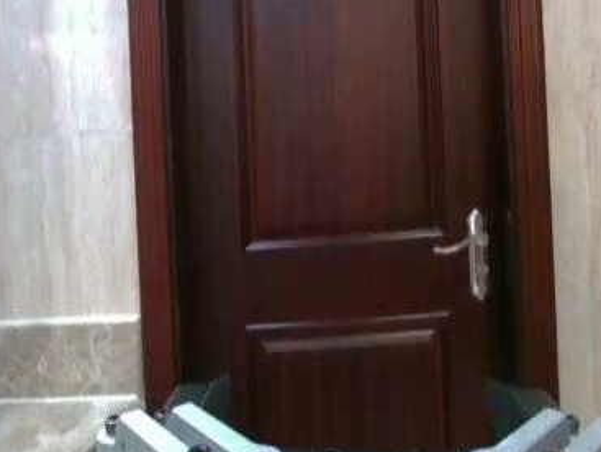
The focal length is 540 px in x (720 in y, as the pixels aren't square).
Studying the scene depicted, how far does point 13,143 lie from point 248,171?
1.645 feet

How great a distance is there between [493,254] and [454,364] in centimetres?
19.4

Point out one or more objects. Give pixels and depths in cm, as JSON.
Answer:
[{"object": "dark wooden door", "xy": [341, 110], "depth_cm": 114.1}]

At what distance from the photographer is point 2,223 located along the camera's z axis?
1159mm

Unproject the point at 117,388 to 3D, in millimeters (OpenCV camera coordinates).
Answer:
(-366, 243, 1079)

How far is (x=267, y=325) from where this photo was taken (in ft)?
3.821

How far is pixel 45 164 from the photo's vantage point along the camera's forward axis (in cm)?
115.8

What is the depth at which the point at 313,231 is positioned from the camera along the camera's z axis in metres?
1.155

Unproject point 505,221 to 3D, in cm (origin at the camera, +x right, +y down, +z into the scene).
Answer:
(42.2, -0.6, 107.9)

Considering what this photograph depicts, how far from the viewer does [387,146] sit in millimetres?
1132

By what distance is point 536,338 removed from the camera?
0.993 metres

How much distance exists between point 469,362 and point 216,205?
598 mm

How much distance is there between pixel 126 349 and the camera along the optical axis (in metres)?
1.079

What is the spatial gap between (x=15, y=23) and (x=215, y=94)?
0.446 m

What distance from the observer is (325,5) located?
3.750 feet
